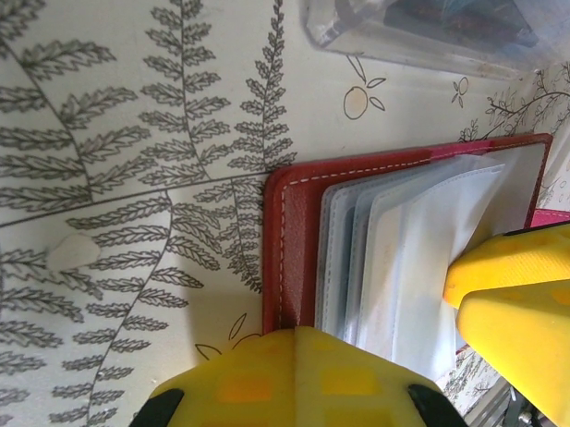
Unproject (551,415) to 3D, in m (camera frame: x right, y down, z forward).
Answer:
(0.072, 0.054, 0.095)

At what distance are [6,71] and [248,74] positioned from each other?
3.7 centimetres

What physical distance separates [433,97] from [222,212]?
0.248 ft

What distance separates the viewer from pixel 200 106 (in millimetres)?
64

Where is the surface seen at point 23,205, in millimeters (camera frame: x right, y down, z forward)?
(-38, -1, 52)

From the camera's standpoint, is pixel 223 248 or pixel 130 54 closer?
pixel 130 54

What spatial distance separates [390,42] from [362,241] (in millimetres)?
50

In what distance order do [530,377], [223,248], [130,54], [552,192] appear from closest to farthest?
[130,54]
[223,248]
[530,377]
[552,192]

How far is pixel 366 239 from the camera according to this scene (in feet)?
0.298

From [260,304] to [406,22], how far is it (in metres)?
0.079

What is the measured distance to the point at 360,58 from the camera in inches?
3.33

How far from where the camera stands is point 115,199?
0.059 m

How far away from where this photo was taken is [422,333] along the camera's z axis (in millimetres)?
135

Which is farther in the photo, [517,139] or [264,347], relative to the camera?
[517,139]

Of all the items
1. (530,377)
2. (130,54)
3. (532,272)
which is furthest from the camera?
(532,272)

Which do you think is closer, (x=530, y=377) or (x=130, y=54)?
(x=130, y=54)

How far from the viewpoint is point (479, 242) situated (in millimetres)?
153

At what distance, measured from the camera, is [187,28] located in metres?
0.059

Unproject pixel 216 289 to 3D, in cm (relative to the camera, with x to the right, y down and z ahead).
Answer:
(-1.5, 1.6, 7.8)

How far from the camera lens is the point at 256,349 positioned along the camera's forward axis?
0.078 metres

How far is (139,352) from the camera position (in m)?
0.070

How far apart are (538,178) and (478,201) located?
69mm

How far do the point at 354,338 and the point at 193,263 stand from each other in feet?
0.181
